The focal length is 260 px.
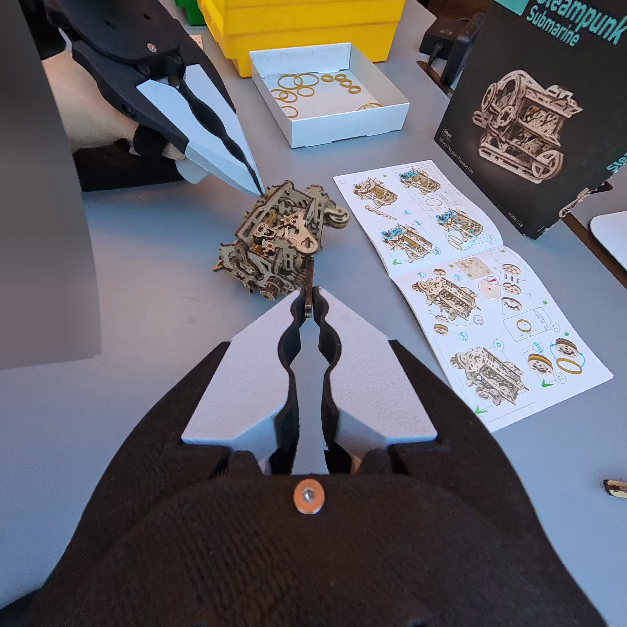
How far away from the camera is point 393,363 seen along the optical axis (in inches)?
3.39

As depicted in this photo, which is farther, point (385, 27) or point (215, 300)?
point (385, 27)

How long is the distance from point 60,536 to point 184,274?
7.76 inches

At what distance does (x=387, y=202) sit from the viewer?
30.8 cm

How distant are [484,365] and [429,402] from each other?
0.623 feet

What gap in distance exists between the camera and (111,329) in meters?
0.220

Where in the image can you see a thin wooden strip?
(308, 288)

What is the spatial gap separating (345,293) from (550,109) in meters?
0.249

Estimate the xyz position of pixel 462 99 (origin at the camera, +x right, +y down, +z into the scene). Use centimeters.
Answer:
(17.8, -25.5, 31.3)

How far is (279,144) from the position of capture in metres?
0.346

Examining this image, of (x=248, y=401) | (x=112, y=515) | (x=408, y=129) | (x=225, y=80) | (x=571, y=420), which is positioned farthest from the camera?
(x=225, y=80)

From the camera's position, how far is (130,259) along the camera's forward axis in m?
0.252

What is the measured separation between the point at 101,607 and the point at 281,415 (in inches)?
1.65

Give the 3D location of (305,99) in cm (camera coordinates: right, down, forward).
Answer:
(-1.2, -32.4, 39.8)

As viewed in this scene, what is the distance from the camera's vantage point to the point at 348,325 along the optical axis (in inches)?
4.07

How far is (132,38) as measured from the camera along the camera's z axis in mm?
172

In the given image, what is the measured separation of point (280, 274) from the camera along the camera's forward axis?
0.197 metres

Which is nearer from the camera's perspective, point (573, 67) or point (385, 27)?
point (573, 67)
